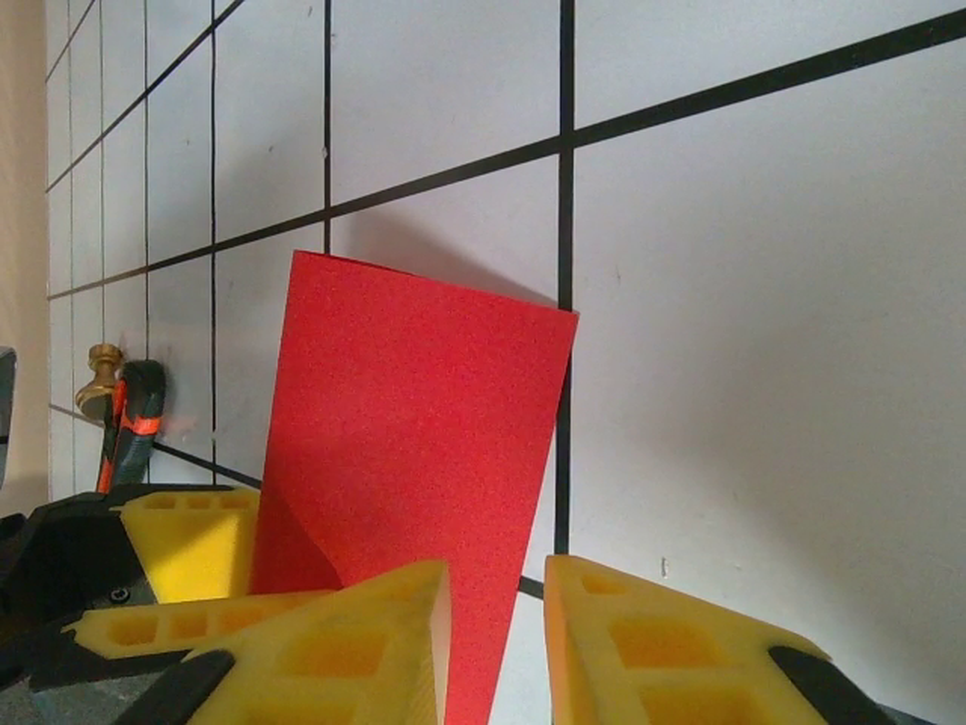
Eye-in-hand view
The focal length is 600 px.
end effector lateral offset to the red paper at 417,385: left: 0.018 m
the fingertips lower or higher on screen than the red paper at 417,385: lower
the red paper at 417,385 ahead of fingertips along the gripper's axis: 0.062 m
